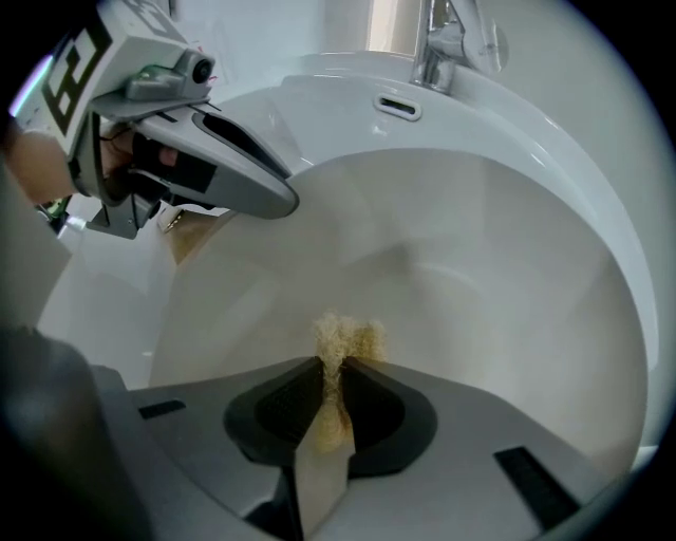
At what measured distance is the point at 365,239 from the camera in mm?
141

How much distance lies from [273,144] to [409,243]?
320 millimetres

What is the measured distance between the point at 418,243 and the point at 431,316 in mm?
62

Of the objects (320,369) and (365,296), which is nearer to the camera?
(320,369)

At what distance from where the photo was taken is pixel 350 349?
0.114 metres

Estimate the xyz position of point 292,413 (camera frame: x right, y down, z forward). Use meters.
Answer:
(-0.023, 0.072, 0.066)

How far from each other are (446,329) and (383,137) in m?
0.194

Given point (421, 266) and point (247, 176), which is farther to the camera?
point (421, 266)

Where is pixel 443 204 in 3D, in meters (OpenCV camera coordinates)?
(0.087, -0.058, 0.111)

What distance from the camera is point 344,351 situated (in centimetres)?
10.9

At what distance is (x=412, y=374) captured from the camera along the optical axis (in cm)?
7.2

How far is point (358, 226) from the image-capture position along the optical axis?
139mm

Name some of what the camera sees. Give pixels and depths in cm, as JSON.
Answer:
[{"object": "frayed yellow scrubber", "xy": [344, 339], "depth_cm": 11.6}]

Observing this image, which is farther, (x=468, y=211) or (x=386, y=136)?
(x=386, y=136)

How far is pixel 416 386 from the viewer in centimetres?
5.9

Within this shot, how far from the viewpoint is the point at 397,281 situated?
13.4cm

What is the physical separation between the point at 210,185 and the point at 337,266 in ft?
0.365

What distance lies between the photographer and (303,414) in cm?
7.7
